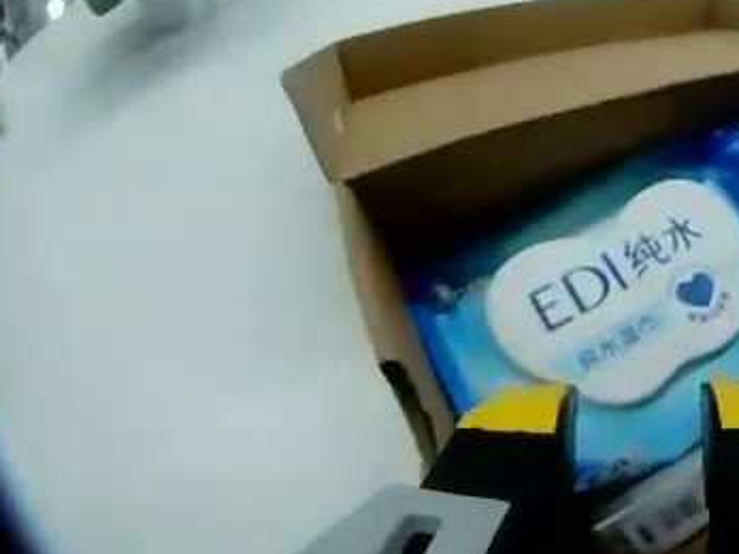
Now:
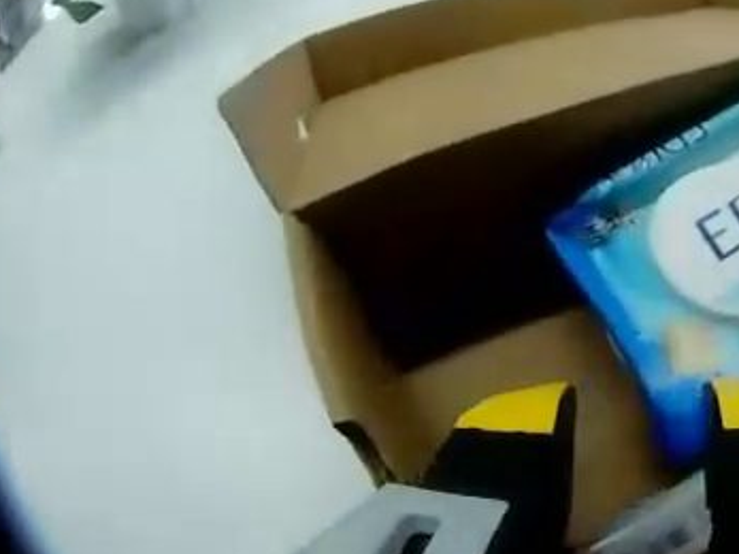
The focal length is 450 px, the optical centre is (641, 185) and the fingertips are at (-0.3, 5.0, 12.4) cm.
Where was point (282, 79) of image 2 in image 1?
[325, 71]
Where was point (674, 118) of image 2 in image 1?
[683, 121]
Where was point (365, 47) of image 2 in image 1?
[395, 54]
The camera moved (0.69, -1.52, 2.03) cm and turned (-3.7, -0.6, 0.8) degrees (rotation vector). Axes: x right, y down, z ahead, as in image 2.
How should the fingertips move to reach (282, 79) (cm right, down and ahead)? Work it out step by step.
Same point in image 1: (325, 71)
Lens distortion: too large to triangulate
Estimated depth ≈ 13.9 cm
Right of the camera ≈ -14.9 cm
Down from the camera ≈ -4.4 cm
From the fingertips = (right, down, depth) - fingertips = (-14.9, -4.4, 13.9) - (-0.3, 5.0, 12.4) = (-14.6, -9.4, 1.5) cm
Between the fingers? no
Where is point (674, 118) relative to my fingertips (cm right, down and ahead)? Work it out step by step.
Same point in image 1: (683, 121)
Lens distortion: small
Corrected for the turn = (683, 121) rotated by (3.7, 0.6, -0.8) degrees = (687, 90)
Parallax in y = 90 - 118 = -28 px
Pixels from centre = 90 - 185 = -95 px
Depth = (focal length · move down - pixels from centre · move ahead) / parallax = (450 · (-1.52) - (-95) · 2.03) / (-28) = (-684 - (-192.85)) / (-28) = -491.15 / (-28) = 17.5 cm
Right of the camera = (x - centre x) · depth / focal length = (674 - 641) · 17.5 / 450 = 1.3 cm
Down from the camera = (y - centre y) · depth / focal length = (118 - 185) · 17.5 / 450 = -2.6 cm
From the fingertips = (right, down, depth) - fingertips = (1.3, -2.6, 17.5) - (-0.3, 5.0, 12.4) = (1.6, -7.6, 5.1) cm
Between the fingers? no
